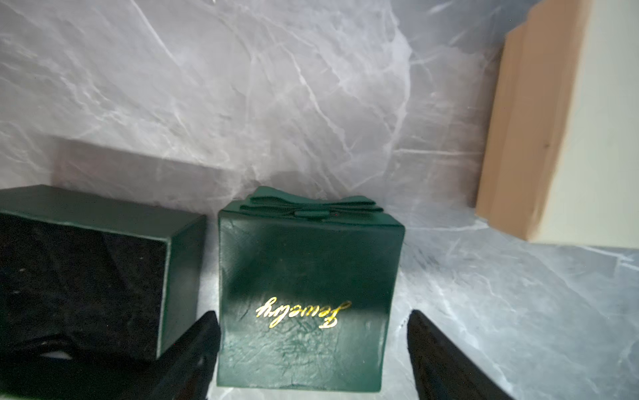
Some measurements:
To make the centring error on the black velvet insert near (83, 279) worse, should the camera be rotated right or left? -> Right.
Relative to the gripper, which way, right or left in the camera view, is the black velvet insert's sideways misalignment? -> Left.
